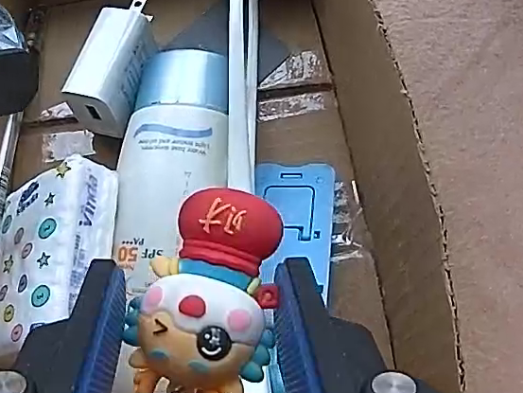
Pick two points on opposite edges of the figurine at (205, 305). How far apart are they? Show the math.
Physical span ≈ 2.4 cm
Endpoints: (145, 293), (266, 319)
Apparent span = √((266 − 145)² + (319 − 293)²) = 124 px
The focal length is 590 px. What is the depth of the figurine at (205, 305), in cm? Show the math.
Distance = focal length × physical span ÷ apparent span = 590 × 2.4 ÷ 124 = 11.4 cm
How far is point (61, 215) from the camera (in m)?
0.19
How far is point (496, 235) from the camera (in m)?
0.22
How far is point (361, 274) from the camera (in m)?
0.22
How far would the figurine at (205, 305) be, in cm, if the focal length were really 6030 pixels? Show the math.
Distance = focal length × physical span ÷ apparent span = 6030 × 2.4 ÷ 124 = 116.7 cm
